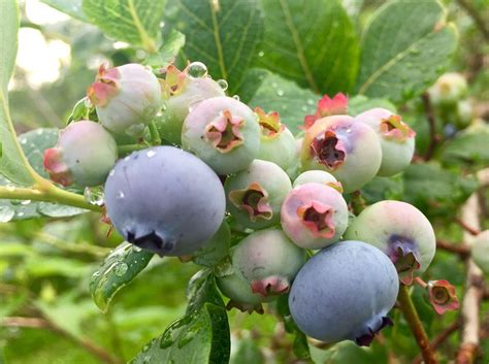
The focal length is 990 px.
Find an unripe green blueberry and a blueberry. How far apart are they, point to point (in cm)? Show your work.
Unripe green blueberry: at (397, 235), depth ≈ 13.8 cm
Blueberry: at (165, 200), depth ≈ 12.2 cm
Difference across the image ≈ 3.2 cm
Depth difference = 13.8 − 12.2 = 1.6 cm
Straight-line distance = √(difference across the image² + depth difference²) = √(3.2² + 1.6²) = 3.6 cm
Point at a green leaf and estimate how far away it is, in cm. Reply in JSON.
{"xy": [117, 272], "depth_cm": 15.2}
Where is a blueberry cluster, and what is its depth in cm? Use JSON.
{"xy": [252, 195], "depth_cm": 13.6}
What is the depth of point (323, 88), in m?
0.210
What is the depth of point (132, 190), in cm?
12.3
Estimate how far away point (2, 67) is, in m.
0.147
